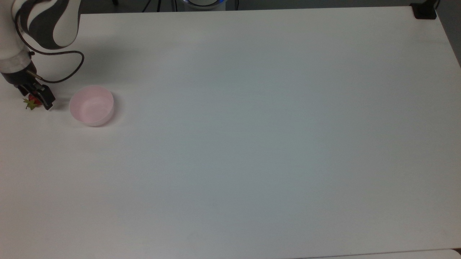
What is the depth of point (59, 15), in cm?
67.3
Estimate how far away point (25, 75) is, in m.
0.79
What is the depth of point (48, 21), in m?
0.66
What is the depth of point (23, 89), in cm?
90.6
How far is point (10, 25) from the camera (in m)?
0.68
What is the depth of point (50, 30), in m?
0.67
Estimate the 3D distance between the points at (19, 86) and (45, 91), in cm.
12.1
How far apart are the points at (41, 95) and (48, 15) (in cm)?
25.0
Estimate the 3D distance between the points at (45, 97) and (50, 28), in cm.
23.9
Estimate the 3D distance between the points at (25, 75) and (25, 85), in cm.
5.5
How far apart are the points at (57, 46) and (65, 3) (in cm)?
9.5
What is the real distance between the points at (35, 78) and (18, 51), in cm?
10.4
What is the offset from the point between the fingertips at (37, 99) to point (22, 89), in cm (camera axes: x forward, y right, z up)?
-1.9, -3.2, 2.8
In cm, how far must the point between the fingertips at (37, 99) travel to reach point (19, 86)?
5.7
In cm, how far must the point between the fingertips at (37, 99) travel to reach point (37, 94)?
7.7
